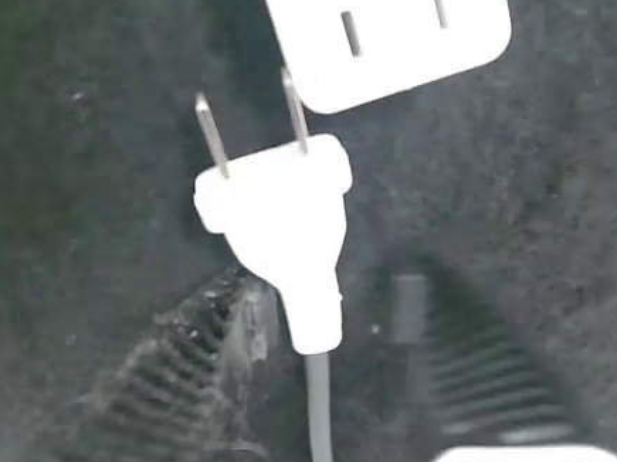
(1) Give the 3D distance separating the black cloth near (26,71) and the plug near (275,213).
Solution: 0.043 m
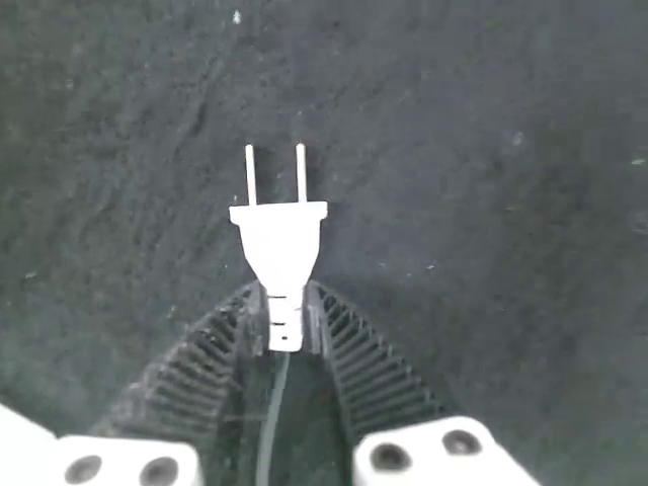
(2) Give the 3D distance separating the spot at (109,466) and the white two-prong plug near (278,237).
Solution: 0.064 m
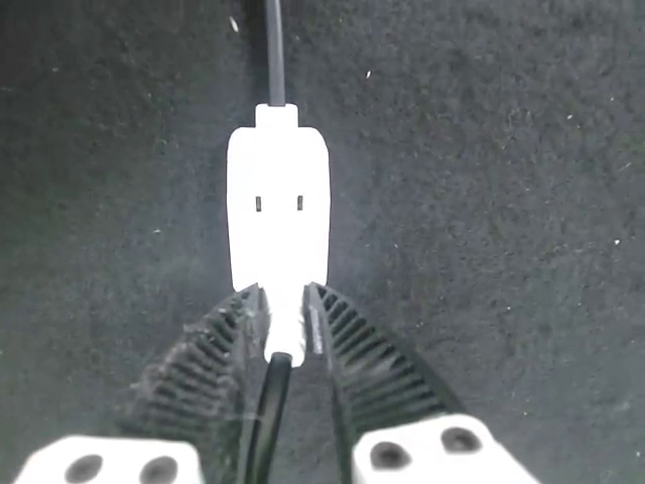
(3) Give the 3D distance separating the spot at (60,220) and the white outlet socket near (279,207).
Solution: 0.068 m
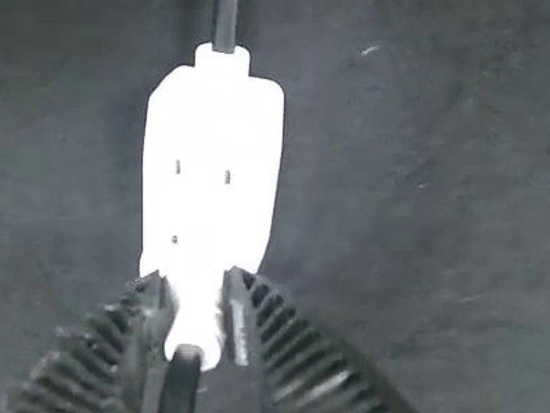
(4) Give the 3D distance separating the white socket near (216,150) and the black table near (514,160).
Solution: 0.078 m
